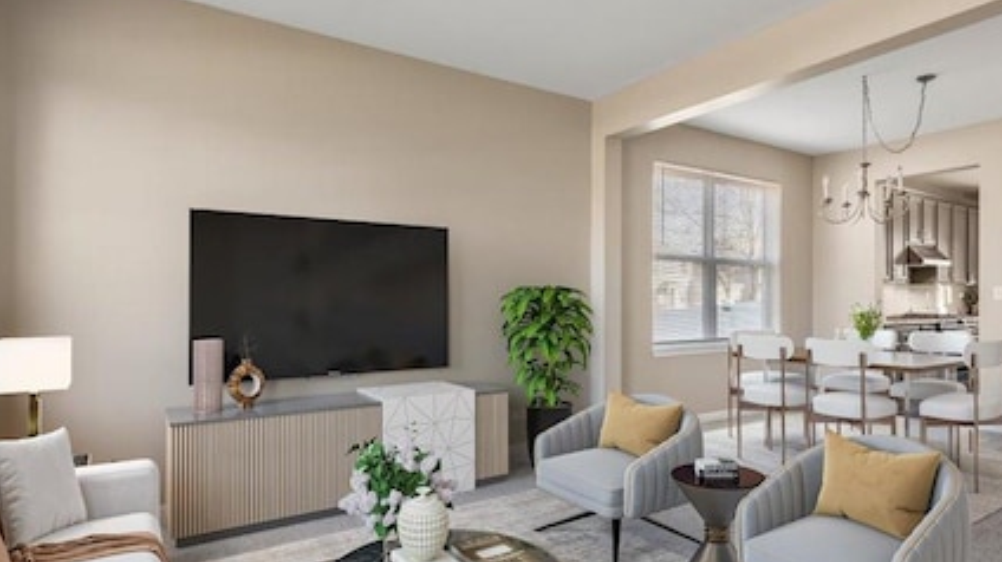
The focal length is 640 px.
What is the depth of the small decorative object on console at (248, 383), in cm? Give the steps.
Opposite edges: (260, 368), (233, 401)
Physical size ≈ 24.9 cm
Size in pixels = √((260 − 233)² + (401 − 368)²) = 43 px
Distance from the camera = focal length × physical size ÷ size in pixels = 640 × 24.9 ÷ 43 = 370.6 cm
